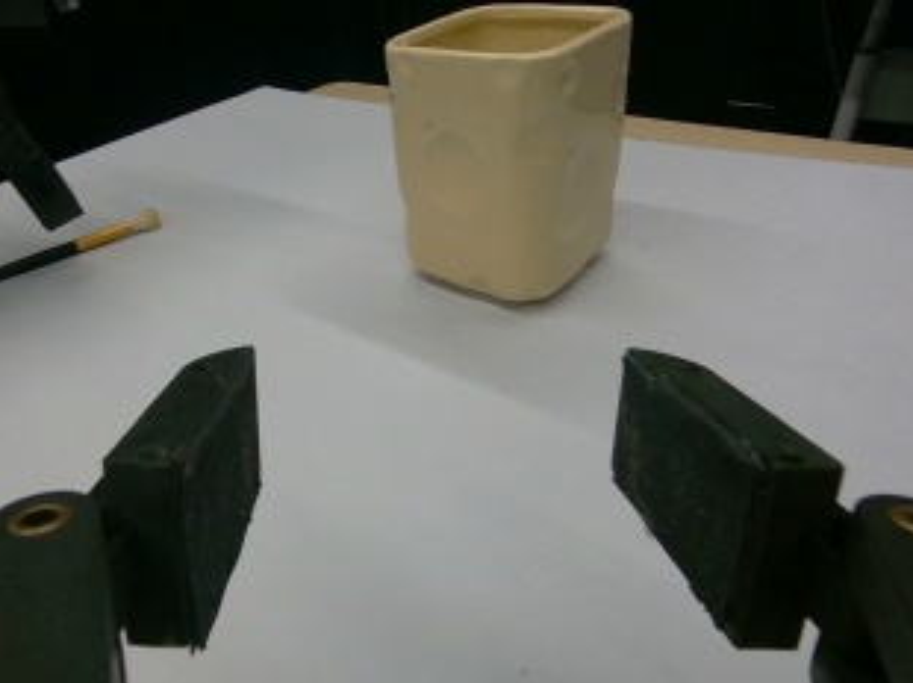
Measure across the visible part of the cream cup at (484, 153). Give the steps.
Physical span ≈ 9.7 cm
Endpoints: (396, 153), (619, 153)
Apparent span = 619 - 396 = 223 px
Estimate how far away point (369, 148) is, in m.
0.478
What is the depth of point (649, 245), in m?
0.322
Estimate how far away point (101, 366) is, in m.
0.293
